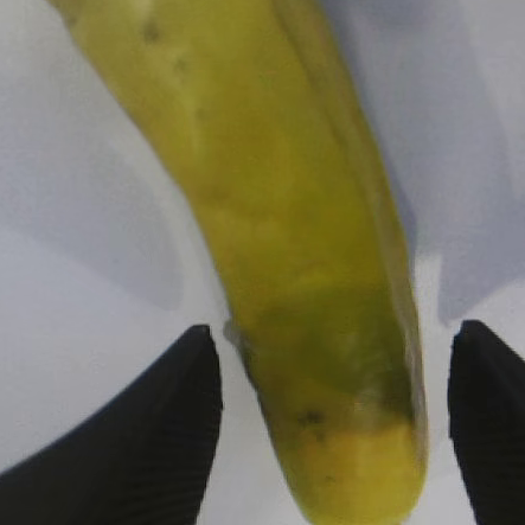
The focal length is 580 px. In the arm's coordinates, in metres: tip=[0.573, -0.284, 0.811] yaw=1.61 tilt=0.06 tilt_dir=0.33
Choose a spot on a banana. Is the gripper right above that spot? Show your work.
Banana: at (277, 217)
Spot straight below the gripper: (332, 340)
Gap right in the image ≈ -0.009 m
Gap up in the image ≈ 0.036 m
Image right, in the arm's axes = (cos(yaw), sin(yaw)) = (cos(1.61), sin(1.61)) = (-0.039, 0.999)
Image up, in the arm's axes = (-sin(yaw), cos(yaw)) = (-0.999, -0.039)
Move = gap right × image right + gap up × image up = -0.009 × (-0.039, 0.999) + 0.036 × (-0.999, -0.039) = (-0.036, -0.010) m
Goal = tip + move = (0.573, -0.284) + (-0.036, -0.010) = (0.537, -0.294) m
Distance to move = √((-0.036)² + (-0.010)²) = 0.037 m
Lined up (within 0.02 m)? 0.037 ≥ 0.02, so no
